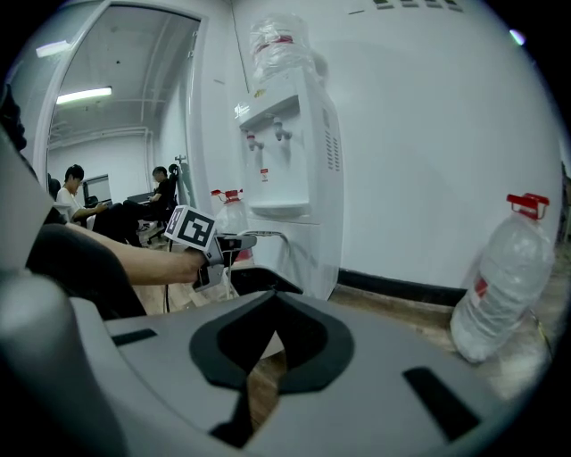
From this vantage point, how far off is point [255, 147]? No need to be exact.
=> 41 centimetres
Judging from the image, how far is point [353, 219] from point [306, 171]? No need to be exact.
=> 32 centimetres
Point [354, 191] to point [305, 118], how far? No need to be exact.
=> 34 centimetres
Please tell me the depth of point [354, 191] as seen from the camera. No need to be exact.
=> 49 centimetres
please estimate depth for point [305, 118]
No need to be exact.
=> 28 centimetres
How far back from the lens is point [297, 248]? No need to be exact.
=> 40 centimetres
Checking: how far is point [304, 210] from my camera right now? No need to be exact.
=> 34 centimetres
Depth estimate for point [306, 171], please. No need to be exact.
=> 33 centimetres
